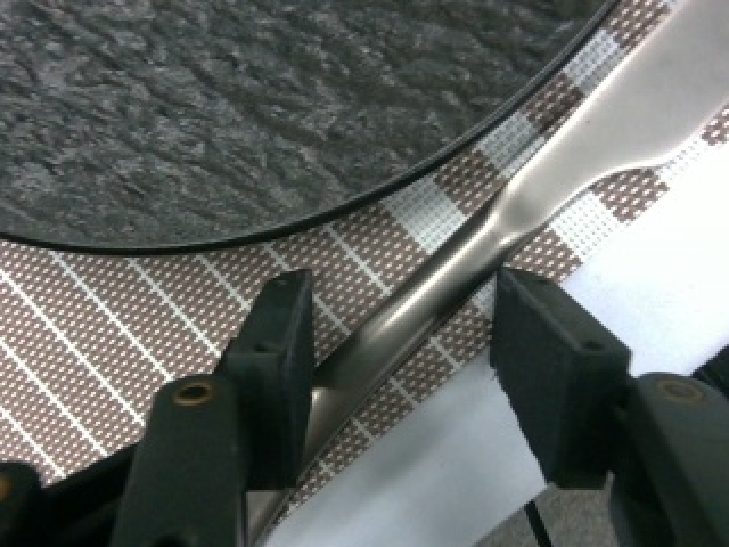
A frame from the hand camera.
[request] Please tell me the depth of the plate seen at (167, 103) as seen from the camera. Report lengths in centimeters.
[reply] about 9.3 cm
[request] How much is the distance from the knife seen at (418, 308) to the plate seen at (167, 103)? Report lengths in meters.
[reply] about 0.063 m
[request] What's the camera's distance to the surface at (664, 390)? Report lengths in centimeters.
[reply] about 6.4 cm
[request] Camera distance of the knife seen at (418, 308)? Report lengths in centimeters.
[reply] about 10.2 cm
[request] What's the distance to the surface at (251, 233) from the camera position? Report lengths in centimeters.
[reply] about 8.6 cm
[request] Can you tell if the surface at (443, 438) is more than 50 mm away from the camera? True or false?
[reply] true
